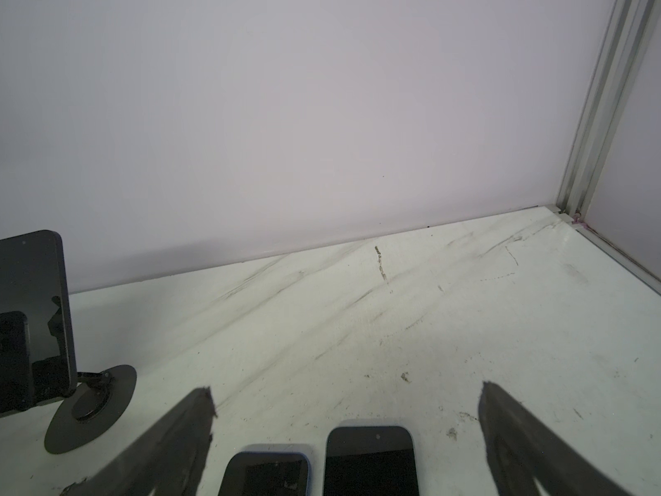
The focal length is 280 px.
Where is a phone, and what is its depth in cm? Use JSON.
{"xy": [369, 463], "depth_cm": 21.4}
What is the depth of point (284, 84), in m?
0.36
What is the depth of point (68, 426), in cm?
28.6
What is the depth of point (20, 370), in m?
0.25
